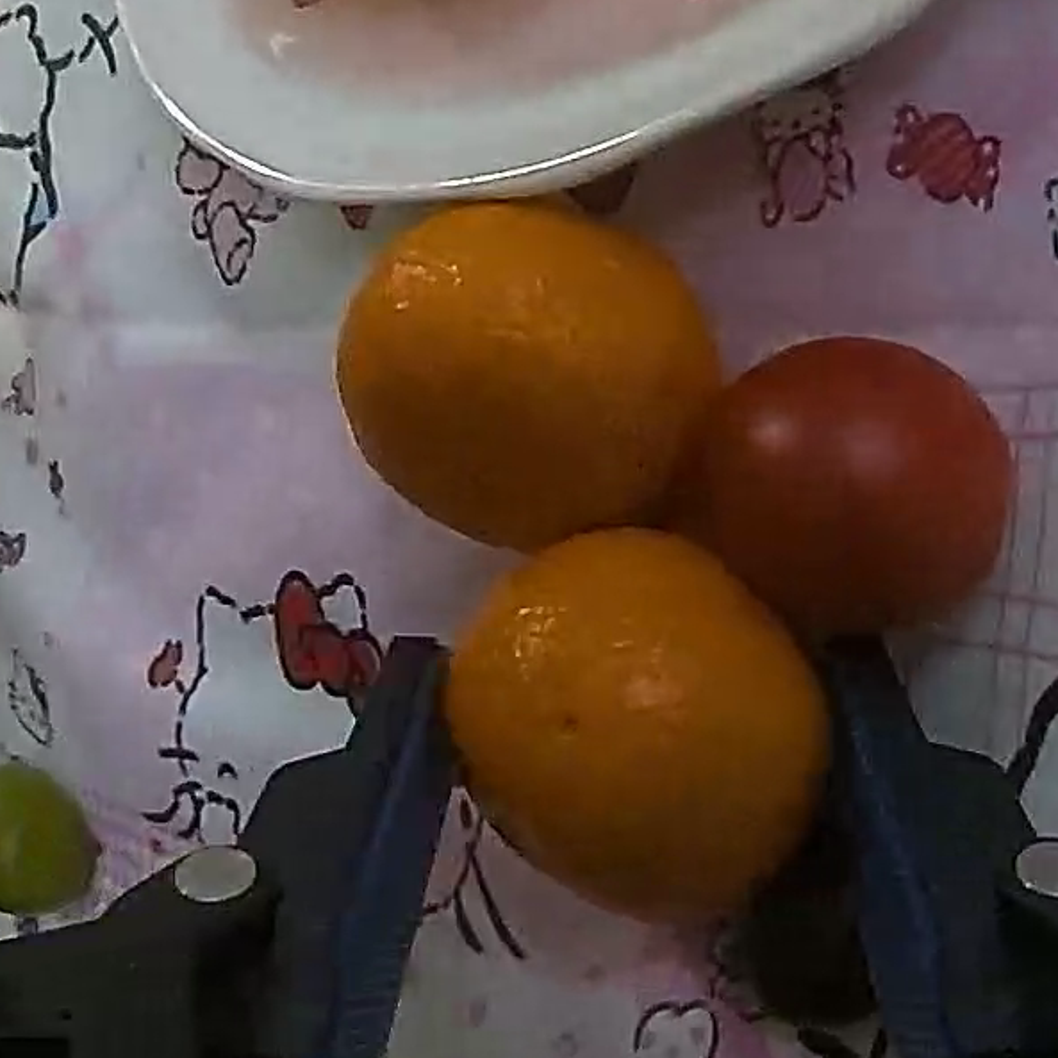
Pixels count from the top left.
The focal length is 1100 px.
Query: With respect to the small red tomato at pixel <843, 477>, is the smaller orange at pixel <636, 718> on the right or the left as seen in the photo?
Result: Left
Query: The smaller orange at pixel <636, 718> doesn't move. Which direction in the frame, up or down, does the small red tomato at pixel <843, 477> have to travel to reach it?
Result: Down
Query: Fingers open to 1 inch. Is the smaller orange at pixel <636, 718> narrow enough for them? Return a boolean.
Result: False
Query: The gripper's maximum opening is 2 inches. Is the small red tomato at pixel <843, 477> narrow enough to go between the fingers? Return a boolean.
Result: True
